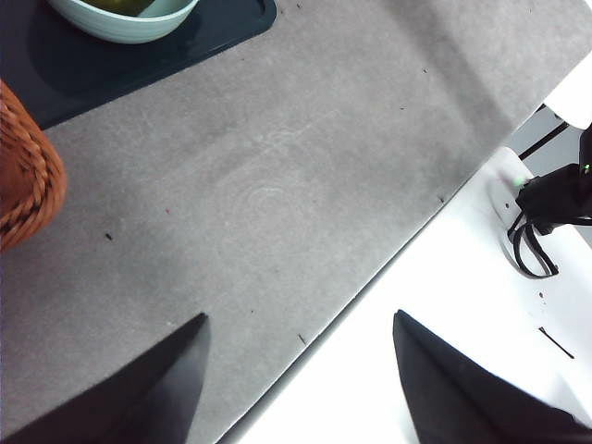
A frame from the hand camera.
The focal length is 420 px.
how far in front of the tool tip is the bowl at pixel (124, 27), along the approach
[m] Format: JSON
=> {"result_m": 0.215}
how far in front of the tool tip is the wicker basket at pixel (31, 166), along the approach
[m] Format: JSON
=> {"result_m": 0.113}
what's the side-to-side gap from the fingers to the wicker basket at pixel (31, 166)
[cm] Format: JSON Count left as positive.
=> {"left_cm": 14.3}
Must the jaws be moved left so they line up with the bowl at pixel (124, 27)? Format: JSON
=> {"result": true}
